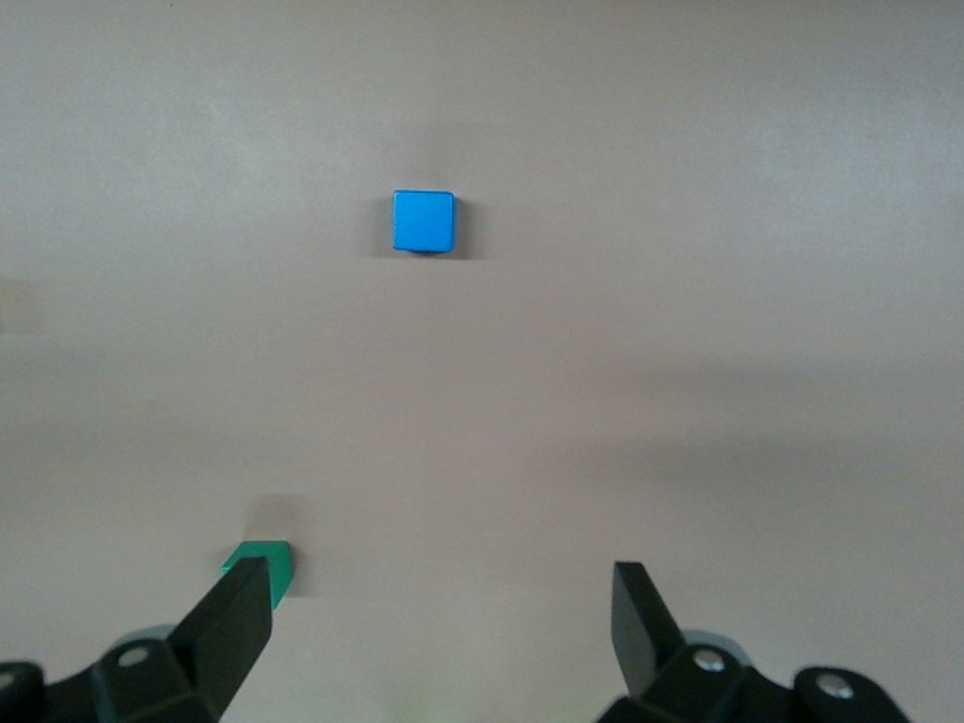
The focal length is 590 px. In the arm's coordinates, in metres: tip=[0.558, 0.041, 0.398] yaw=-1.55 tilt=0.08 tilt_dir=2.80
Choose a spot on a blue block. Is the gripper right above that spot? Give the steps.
Blue block: at (424, 211)
Spot straight below the gripper: (481, 347)
Offset right in the picture ≈ -0.045 m
Offset up in the picture ≈ 0.124 m
Picture right, in the arm's axes = (cos(yaw), sin(yaw)) = (cos(-1.55), sin(-1.55)) = (0.021, -1.000)
Picture up, in the arm's axes = (-sin(yaw), cos(yaw)) = (1.000, 0.021)
Move = offset right × picture right + offset up × picture up = -0.045 × (0.021, -1.000) + 0.124 × (1.000, 0.021) = (0.123, 0.048) m
Target = tip + move = (0.558, 0.041) + (0.123, 0.048) = (0.681, 0.089) m
Length of the move = √(0.123² + 0.048²) = 0.132 m
Lined up (within 0.02 m)? 0.132 ≥ 0.02, so no
